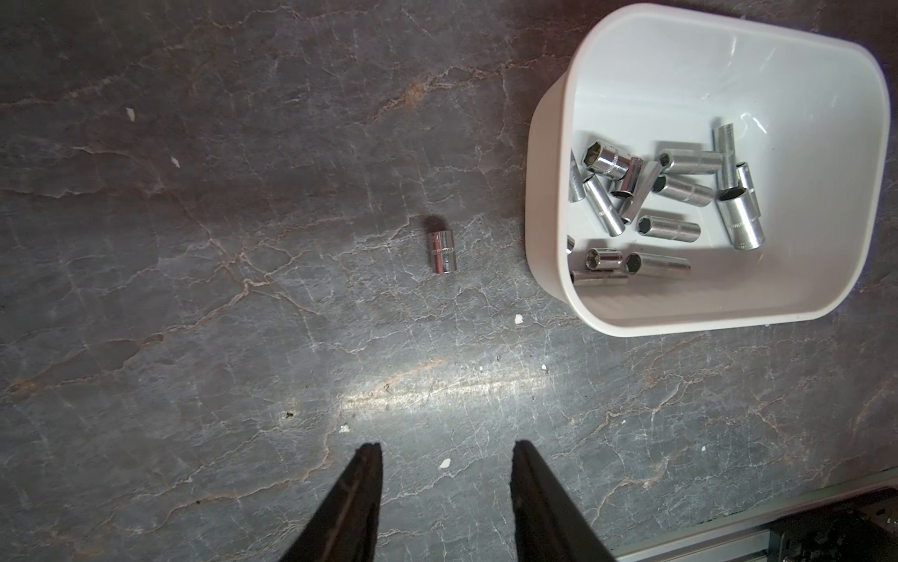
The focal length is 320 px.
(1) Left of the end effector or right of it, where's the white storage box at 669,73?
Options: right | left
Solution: right
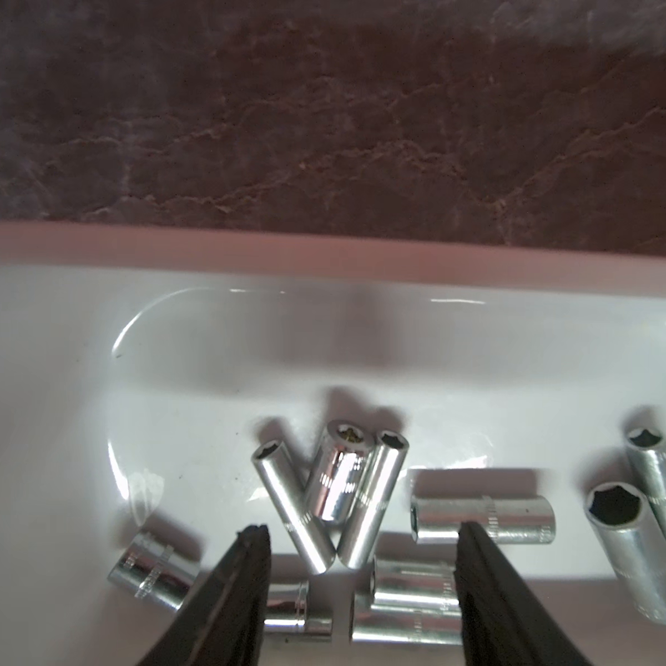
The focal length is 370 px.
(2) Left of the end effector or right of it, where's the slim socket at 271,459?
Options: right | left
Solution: left
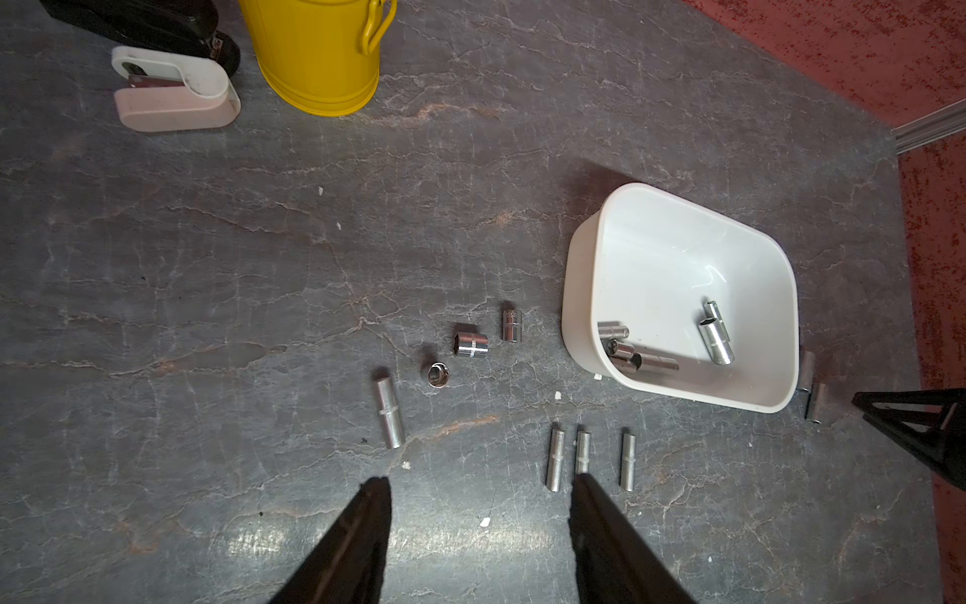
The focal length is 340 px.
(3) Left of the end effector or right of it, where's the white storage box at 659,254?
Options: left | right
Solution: right
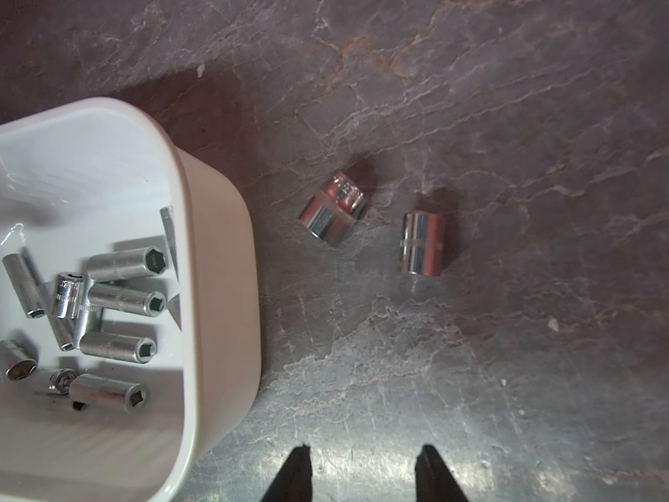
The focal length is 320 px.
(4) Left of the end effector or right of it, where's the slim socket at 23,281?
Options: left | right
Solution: left
